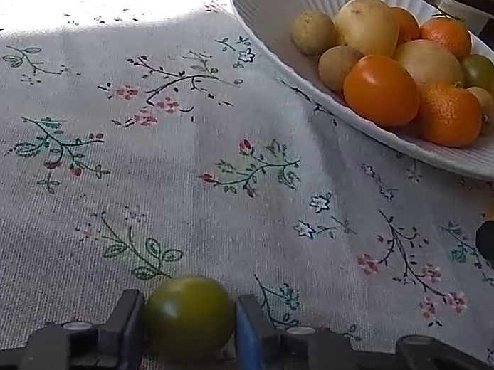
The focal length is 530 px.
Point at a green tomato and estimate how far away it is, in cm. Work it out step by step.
Position in the image: (188, 317)
Edge pixels: (190, 275), (190, 364)
Span in the image = 364 − 275 = 89 px
Real span ≈ 2.5 cm
Depth = focal length × real span / span in the image = 530 × 2.5 / 89 = 14.9 cm
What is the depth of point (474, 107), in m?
0.238
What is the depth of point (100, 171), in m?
0.199
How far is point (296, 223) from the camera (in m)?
0.209
